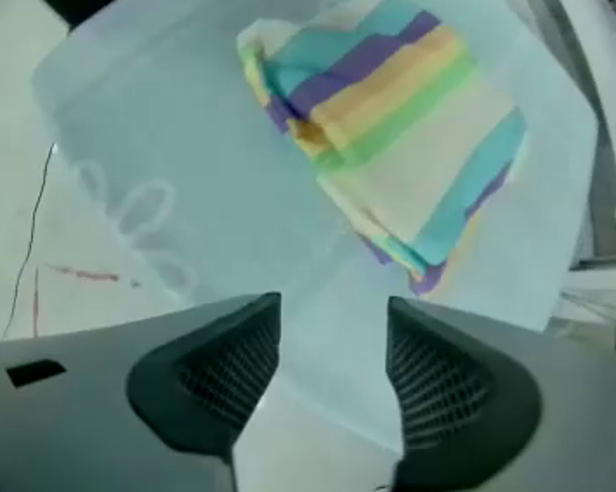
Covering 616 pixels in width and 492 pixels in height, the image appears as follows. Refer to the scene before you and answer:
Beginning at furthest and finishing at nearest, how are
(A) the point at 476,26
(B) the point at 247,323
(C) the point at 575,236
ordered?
(C) the point at 575,236
(A) the point at 476,26
(B) the point at 247,323

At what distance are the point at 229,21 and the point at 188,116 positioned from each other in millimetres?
114

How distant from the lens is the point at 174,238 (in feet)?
0.642

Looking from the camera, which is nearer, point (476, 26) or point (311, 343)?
point (311, 343)

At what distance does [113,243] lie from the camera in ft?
0.613

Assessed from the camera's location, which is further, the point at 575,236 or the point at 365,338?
the point at 575,236

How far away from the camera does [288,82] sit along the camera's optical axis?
0.155 metres

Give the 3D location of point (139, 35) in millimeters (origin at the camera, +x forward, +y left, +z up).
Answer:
(180, 173, 190)

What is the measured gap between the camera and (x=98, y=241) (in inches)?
7.26

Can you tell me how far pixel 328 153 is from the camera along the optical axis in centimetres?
16.5

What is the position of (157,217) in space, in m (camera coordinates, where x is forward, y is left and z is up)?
(0.193, 0.117, 0.017)

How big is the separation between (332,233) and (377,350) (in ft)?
0.360

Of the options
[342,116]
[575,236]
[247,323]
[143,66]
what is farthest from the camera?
[575,236]

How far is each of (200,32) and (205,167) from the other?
0.141 meters

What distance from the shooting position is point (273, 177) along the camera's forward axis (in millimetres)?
207

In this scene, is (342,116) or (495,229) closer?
(342,116)

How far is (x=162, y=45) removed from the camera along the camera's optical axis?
0.607 feet

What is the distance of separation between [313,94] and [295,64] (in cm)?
3.0

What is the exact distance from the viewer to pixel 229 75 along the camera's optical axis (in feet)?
0.648

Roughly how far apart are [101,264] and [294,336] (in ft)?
0.524

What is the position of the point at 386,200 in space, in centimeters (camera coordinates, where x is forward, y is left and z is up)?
(16.8, -5.2, 2.9)

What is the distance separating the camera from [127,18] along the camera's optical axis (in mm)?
176
